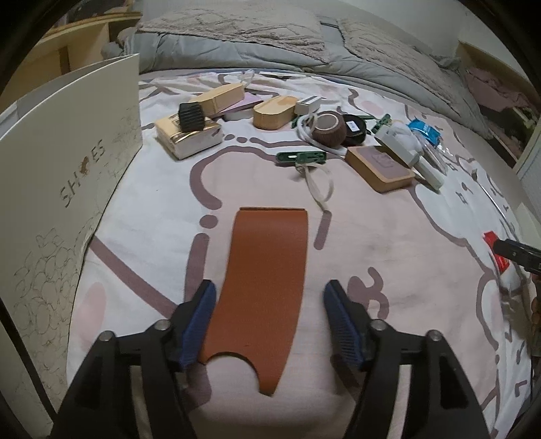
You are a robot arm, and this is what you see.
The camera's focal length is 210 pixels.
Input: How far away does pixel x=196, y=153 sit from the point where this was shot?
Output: 19.2 cm
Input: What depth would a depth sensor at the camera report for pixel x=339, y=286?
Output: 10.7 cm
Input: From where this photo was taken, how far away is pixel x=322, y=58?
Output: 51.2 cm
